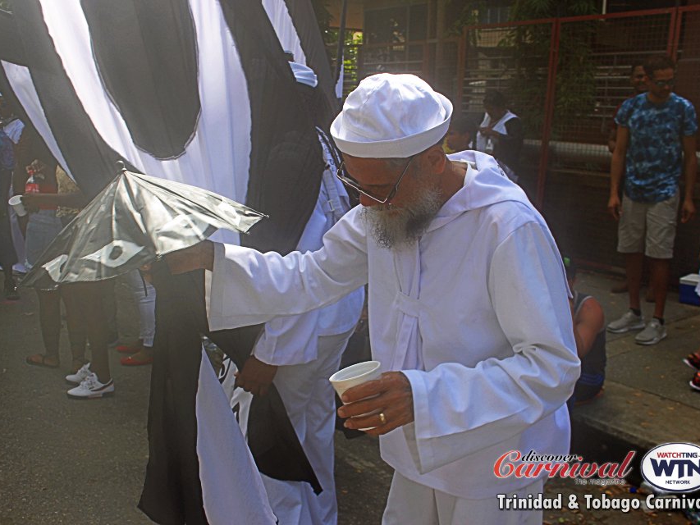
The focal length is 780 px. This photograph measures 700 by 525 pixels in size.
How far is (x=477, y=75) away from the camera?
342 inches

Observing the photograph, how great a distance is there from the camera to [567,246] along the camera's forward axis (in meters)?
7.97

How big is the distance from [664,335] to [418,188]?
4323mm

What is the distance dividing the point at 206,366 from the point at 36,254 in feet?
12.9

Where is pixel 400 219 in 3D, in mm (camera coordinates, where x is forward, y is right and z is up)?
(2159, 140, 119)

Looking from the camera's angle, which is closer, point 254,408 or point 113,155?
point 113,155

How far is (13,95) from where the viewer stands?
2.69m

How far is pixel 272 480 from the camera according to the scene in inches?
131

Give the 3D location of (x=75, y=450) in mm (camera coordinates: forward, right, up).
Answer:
(4580, -1614, -1109)

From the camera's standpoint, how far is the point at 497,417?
1.90 meters

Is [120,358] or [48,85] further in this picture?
[120,358]

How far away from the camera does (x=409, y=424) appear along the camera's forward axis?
6.46 ft

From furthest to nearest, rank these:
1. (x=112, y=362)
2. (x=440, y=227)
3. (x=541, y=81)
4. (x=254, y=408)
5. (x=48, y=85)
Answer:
(x=541, y=81), (x=112, y=362), (x=254, y=408), (x=48, y=85), (x=440, y=227)

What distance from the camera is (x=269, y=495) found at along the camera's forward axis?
10.9ft

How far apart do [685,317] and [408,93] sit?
5.07 metres

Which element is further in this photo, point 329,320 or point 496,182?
point 329,320

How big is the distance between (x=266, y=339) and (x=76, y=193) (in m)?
2.55

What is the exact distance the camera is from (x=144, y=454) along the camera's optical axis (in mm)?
4571

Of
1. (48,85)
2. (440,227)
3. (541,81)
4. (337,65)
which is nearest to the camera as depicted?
(440,227)

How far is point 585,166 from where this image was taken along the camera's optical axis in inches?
312

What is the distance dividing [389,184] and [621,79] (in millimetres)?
6012

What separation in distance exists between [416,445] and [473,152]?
0.94 meters

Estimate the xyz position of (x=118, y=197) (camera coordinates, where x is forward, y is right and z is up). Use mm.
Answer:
(2224, -661, 186)
